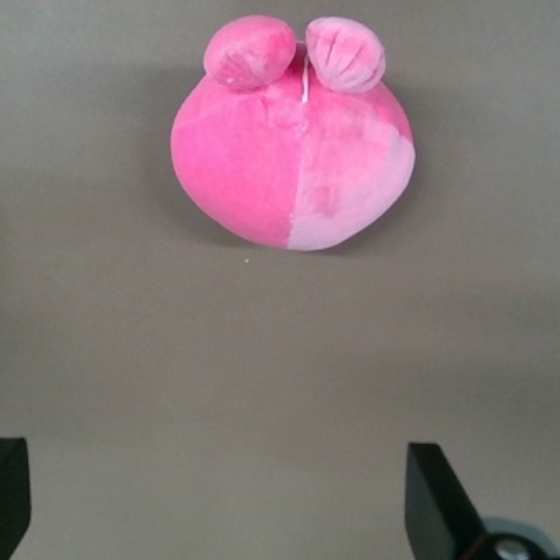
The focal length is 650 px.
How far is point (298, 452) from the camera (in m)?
0.619
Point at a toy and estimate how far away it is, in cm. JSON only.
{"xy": [289, 140], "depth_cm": 43.5}
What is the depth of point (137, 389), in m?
0.615
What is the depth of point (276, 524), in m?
0.633
